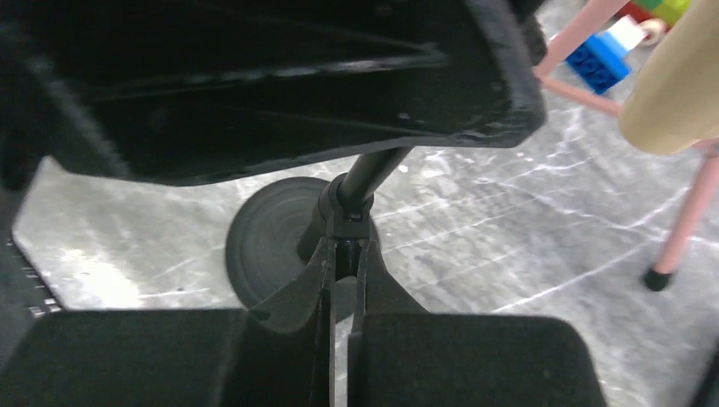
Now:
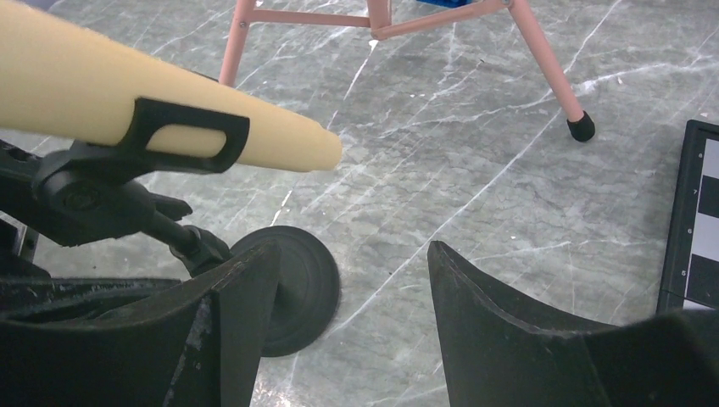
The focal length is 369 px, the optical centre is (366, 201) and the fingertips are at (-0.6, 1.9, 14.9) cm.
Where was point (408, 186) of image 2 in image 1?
[483, 249]
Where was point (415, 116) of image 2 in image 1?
[515, 178]
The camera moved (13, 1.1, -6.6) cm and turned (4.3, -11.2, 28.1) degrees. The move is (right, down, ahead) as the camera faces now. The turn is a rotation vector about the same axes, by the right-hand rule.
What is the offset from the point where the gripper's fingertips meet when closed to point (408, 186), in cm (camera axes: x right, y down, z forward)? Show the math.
In image 1: (483, 249)
Lens distortion: small
Corrected for the turn = (483, 249) rotated by (-4.3, 11.2, -28.1) degrees = (584, 196)
Parallax in x = 584 - 408 = 176 px
Pixels from centre = 584 - 366 = 218 px
Depth = (focal length · move right - pixels from centre · move ahead) / parallax = (369 · 13 - 218 · (-6.6)) / 176 = (4797 - (-1438.8)) / 176 = 6235.8 / 176 = 35.4 cm
Right of the camera = (x - centre x) · depth / focal length = (408 - 366) · 35.4 / 369 = 4.0 cm
Down from the camera = (y - centre y) · depth / focal length = (186 - 201) · 35.4 / 369 = -1.4 cm
Offset = (right, down, depth) - fingertips = (4.0, -1.4, 35.4) - (-0.6, 1.9, 14.9) = (4.6, -3.3, 20.5) cm
Would the fingertips close on that exact spot? no
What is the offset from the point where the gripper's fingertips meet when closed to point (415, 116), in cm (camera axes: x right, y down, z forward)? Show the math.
In image 1: (515, 178)
Lens distortion: small
Corrected for the turn = (515, 178) rotated by (-4.3, 11.2, -28.1) degrees = (577, 112)
Parallax in x = 577 - 415 = 162 px
Pixels from centre = 577 - 366 = 211 px
Depth = (focal length · move right - pixels from centre · move ahead) / parallax = (369 · 13 - 211 · (-6.6)) / 162 = (4797 - (-1392.6)) / 162 = 6189.6 / 162 = 38.2 cm
Right of the camera = (x - centre x) · depth / focal length = (415 - 366) · 38.2 / 369 = 5.1 cm
Down from the camera = (y - centre y) · depth / focal length = (116 - 201) · 38.2 / 369 = -8.8 cm
Offset = (right, down, depth) - fingertips = (5.1, -8.8, 38.2) - (-0.6, 1.9, 14.9) = (5.7, -10.7, 23.3) cm
Would the fingertips close on that exact spot? no
